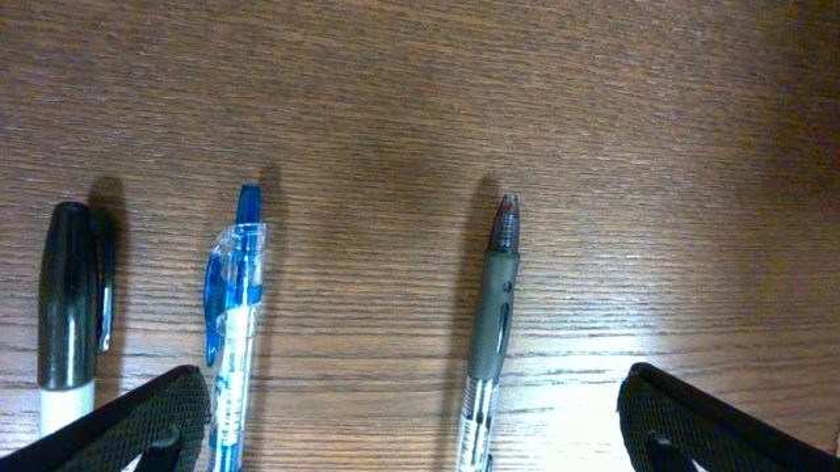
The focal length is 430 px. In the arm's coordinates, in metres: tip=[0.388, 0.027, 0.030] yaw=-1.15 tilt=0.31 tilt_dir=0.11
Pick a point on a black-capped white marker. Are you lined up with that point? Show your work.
Black-capped white marker: pixel (64, 308)
Spot straight below the gripper: (405, 323)
Error right in the image ≈ -0.090 m
Error up in the image ≈ 0.011 m
Image right, in the arm's axes = (cos(yaw), sin(yaw)) = (cos(-1.15), sin(-1.15)) = (0.408, -0.913)
Image up, in the arm's axes = (-sin(yaw), cos(yaw)) = (0.913, 0.408)
Move = error right · image right + error up · image up = -0.090 · (0.408, -0.913) + 0.011 · (0.913, 0.408) = (-0.027, 0.087) m
Target = tip + move = (0.388, 0.027) + (-0.027, 0.087) = (0.361, 0.114) m
Length of the move = √((-0.027)² + 0.087²) = 0.091 m
Lined up (within 0.02 m)? 0.091 ≥ 0.02, so no
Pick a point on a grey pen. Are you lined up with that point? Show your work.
Grey pen: pixel (495, 308)
Spot straight below the gripper: (405, 323)
Error right in the image ≈ 0.025 m
Error up in the image ≈ 0.007 m
Image right, in the arm's axes = (cos(yaw), sin(yaw)) = (cos(-1.15), sin(-1.15)) = (0.408, -0.913)
Image up, in the arm's axes = (-sin(yaw), cos(yaw)) = (0.913, 0.408)
Move = error right · image right + error up · image up = 0.025 · (0.408, -0.913) + 0.007 · (0.913, 0.408) = (0.017, -0.020) m
Target = tip + move = (0.388, 0.027) + (0.017, -0.020) = (0.405, 0.007) m
Length of the move = √(0.017² + (-0.020)²) = 0.026 m
Lined up (within 0.02 m)? 0.026 ≥ 0.02, so no
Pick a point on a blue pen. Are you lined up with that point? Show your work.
Blue pen: pixel (232, 315)
Spot straight below the gripper: (405, 323)
Error right in the image ≈ -0.049 m
Error up in the image ≈ 0.008 m
Image right, in the arm's axes = (cos(yaw), sin(yaw)) = (cos(-1.15), sin(-1.15)) = (0.408, -0.913)
Image up, in the arm's axes = (-sin(yaw), cos(yaw)) = (0.913, 0.408)
Move = error right · image right + error up · image up = -0.049 · (0.408, -0.913) + 0.008 · (0.913, 0.408) = (-0.013, 0.048) m
Target = tip + move = (0.388, 0.027) + (-0.013, 0.048) = (0.375, 0.075) m
Length of the move = √((-0.013)² + 0.048²) = 0.050 m
Lined up (within 0.02 m)? 0.050 ≥ 0.02, so no
